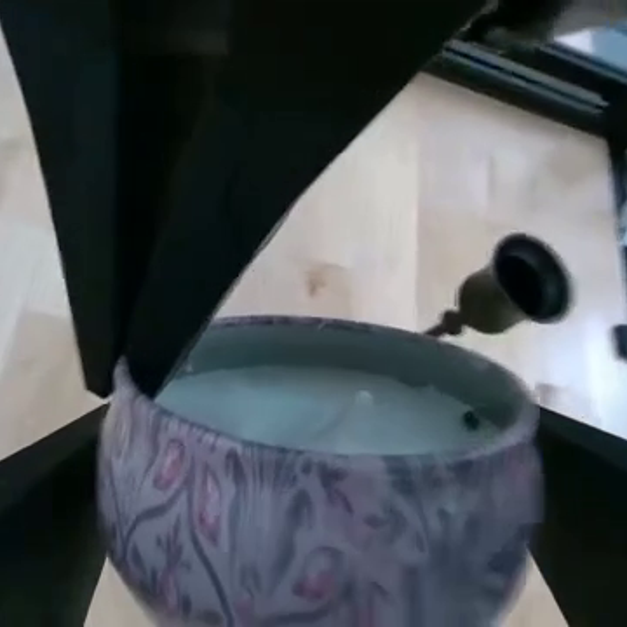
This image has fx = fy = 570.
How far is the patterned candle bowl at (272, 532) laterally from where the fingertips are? Left by 0.008 m
